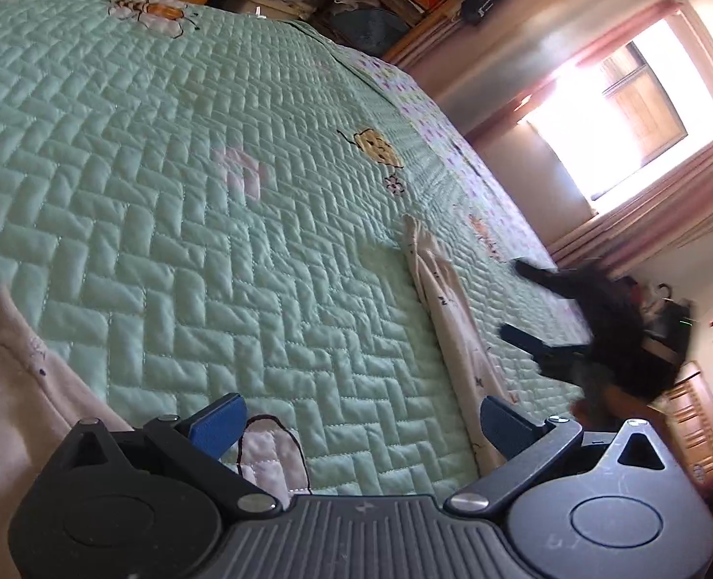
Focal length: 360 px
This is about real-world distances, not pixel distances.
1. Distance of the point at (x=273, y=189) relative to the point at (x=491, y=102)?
I'd say 215 cm.
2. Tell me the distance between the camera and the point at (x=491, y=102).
Roughly 189 cm from the viewpoint.
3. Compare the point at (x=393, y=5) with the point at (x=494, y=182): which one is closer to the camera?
It looks like the point at (x=494, y=182) is nearer.
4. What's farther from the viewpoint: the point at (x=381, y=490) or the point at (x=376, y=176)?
The point at (x=376, y=176) is the farther one.
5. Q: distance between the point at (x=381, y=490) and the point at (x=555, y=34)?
Roughly 248 cm in a straight line.
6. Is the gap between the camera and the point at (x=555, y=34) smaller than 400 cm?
Yes.
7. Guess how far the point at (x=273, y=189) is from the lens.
Depth: 25 cm.
